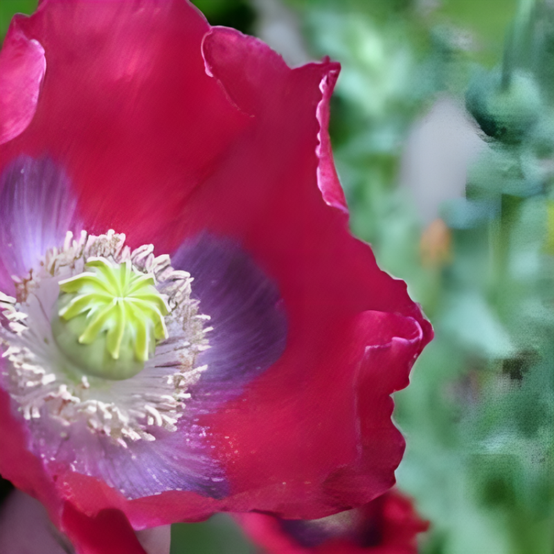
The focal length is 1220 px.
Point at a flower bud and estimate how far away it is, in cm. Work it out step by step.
Location: (505, 104)
Endpoints: (469, 86), (537, 120)
Size in pixels = √((537 − 469)² + (120 − 86)²) = 76 px
Physical size ≈ 2.0 cm
Depth = focal length × physical size ÷ size in pixels = 1220 × 2.0 ÷ 76 = 32.1 cm
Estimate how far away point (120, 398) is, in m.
0.309
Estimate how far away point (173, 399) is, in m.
0.311
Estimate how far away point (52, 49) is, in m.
0.278
